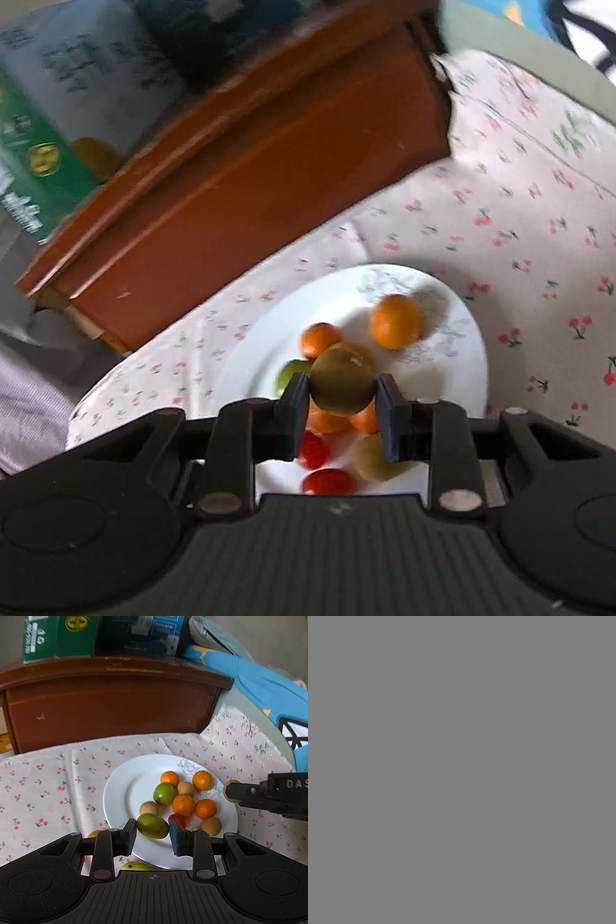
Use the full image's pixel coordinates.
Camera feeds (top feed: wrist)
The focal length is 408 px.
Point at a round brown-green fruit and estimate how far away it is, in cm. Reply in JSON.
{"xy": [341, 380], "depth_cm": 13.7}
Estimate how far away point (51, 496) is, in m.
0.05
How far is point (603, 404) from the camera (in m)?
0.17
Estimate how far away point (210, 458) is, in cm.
7.0
